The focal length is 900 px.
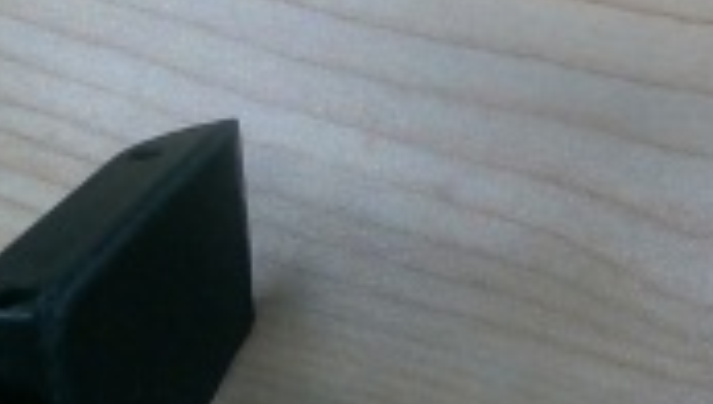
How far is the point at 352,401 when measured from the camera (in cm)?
13.5

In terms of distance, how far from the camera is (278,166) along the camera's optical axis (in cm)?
14.6

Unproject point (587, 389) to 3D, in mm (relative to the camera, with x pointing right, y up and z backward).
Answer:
(34, -27, -128)

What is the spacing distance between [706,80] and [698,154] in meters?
0.013

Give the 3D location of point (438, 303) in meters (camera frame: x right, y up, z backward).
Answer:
(0.013, -0.015, -0.135)

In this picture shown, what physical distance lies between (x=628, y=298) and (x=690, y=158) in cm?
2.4

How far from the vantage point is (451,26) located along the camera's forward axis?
0.145 meters

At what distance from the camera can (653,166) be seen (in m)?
0.133

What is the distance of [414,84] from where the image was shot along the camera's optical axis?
0.144 m

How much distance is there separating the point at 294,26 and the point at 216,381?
0.233 ft

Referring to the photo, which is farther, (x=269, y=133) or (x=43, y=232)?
(x=269, y=133)

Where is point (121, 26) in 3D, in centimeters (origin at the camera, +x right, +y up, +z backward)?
(-3.8, 3.0, -15.7)

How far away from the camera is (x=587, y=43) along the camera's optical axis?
14.0 cm

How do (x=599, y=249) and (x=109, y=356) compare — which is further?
(x=599, y=249)

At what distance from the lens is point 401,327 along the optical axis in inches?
5.33

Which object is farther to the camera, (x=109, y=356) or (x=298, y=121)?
(x=298, y=121)

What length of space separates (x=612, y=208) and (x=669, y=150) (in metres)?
0.013

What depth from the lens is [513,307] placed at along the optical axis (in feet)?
0.436

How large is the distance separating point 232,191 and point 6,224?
6.7 cm

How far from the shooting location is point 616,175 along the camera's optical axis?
0.440ft
